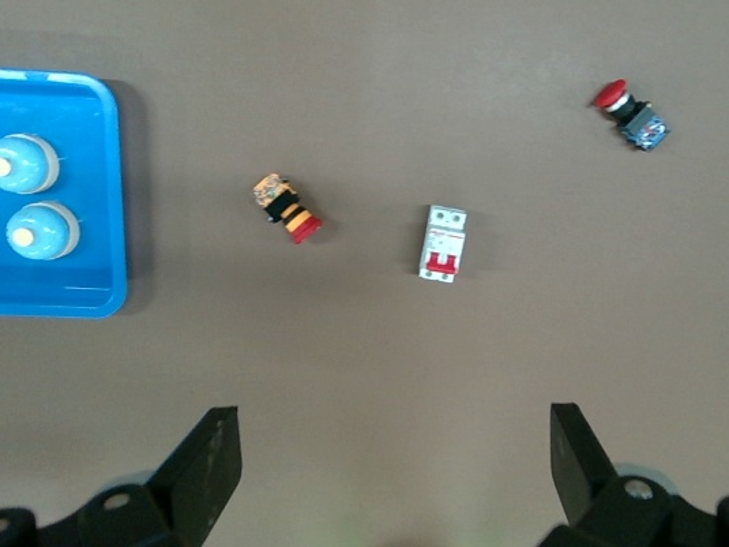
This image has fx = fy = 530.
Q1. Work out how long the white circuit breaker is. Give it in inches. Just the number.
A1. 3.0

Q2. Would you mind estimating how wide the white circuit breaker is in inches? Just the number.
A2. 1.6

Q3. Tell me the distance from the viewpoint to the white circuit breaker. Give it in inches. Just the number.
A3. 21.8

